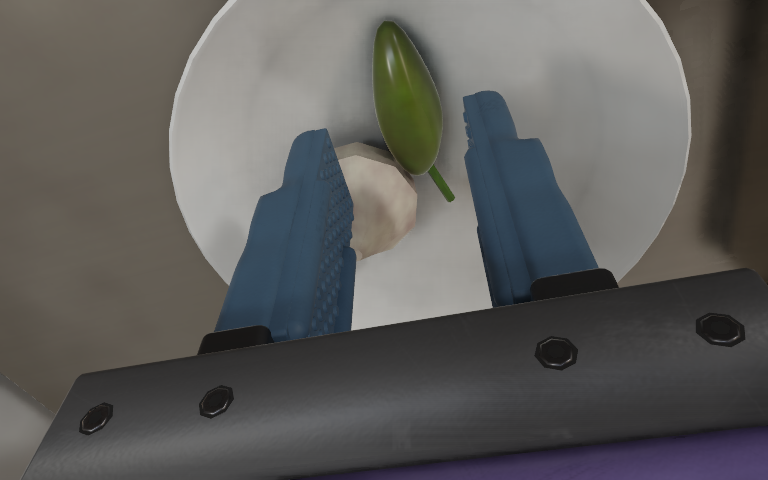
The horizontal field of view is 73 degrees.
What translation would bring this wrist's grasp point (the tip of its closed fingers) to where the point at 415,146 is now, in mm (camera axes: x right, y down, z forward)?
(6, -9, 37)

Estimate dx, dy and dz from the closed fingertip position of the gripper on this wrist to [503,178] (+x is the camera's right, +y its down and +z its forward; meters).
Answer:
(0.018, 0.013, -0.046)

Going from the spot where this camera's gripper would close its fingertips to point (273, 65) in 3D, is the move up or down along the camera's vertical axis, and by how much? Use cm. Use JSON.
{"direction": "up", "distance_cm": 3.5}

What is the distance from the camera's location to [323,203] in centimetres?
11.8

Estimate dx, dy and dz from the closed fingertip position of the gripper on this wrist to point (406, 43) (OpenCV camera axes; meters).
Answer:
(0.002, -0.041, 0.021)

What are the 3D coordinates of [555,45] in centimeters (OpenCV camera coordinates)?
(5.8, -6.6, 17.5)

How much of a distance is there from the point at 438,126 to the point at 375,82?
1.14 inches

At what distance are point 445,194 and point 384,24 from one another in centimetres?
7.0

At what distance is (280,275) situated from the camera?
3.93 inches

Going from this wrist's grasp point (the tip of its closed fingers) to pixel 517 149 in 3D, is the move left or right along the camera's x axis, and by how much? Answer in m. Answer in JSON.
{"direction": "right", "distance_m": 0.023}

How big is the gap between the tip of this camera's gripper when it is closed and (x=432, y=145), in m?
0.04

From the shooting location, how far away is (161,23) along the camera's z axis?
20.6 cm

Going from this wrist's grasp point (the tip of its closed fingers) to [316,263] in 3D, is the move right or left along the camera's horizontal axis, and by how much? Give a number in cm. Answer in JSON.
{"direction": "left", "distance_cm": 1.9}

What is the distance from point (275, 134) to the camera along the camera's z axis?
20.0cm

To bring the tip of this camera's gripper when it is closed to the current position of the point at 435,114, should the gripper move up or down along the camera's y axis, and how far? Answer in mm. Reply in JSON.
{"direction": "up", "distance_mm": 20}

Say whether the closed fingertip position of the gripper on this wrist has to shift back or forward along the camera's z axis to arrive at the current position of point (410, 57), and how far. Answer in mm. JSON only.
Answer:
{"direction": "forward", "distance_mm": 22}

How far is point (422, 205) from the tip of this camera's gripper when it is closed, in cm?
8.1

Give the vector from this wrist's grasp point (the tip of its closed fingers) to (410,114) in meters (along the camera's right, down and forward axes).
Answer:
(0.003, -0.018, 0.028)

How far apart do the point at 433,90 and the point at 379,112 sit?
0.069 feet

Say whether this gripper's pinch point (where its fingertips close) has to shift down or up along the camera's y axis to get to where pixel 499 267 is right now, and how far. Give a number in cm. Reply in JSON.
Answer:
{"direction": "down", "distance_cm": 3.0}
